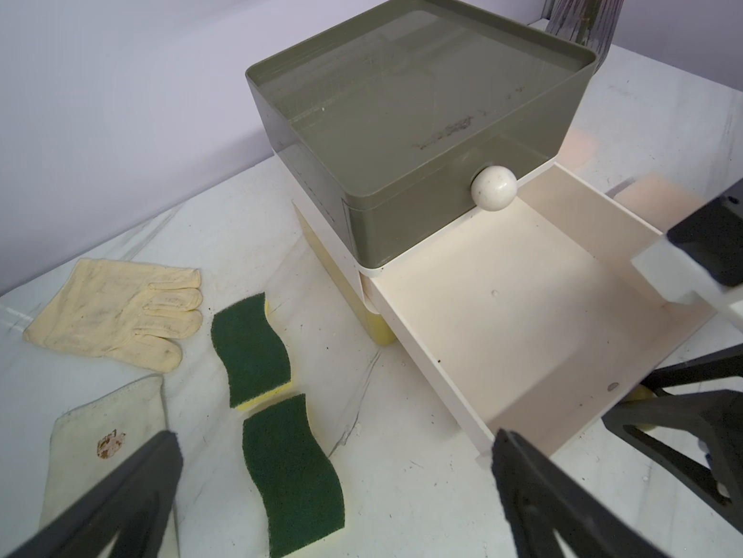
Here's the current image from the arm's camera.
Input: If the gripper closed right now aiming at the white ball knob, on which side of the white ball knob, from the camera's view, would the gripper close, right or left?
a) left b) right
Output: a
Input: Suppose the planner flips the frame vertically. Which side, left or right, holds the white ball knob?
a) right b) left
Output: a
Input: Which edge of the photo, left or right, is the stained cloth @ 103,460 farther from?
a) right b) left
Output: a
